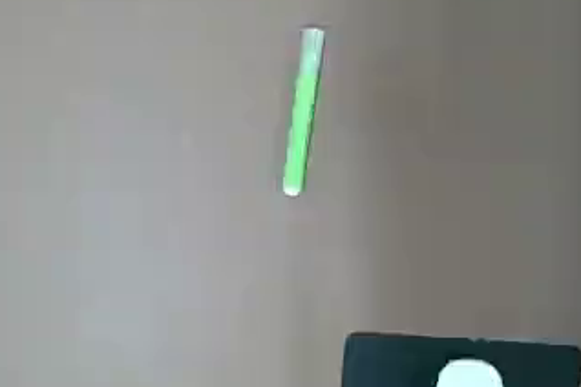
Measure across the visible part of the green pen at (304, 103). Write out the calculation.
Physical span ≈ 13.6 cm
Endpoints: (292, 196), (314, 28)
Span in the image = √((314 - 292)² + (196 - 28)²) = 169 px
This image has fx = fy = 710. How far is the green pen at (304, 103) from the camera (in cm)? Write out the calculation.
Distance = focal length × physical span / span in the image = 710 × 13.6 / 169 = 57.1 cm
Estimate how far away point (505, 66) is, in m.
0.570
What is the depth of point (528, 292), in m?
0.602
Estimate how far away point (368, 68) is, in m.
0.569
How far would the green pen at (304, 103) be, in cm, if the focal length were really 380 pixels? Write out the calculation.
Distance = focal length × physical span / span in the image = 380 × 13.6 / 169 = 30.6 cm
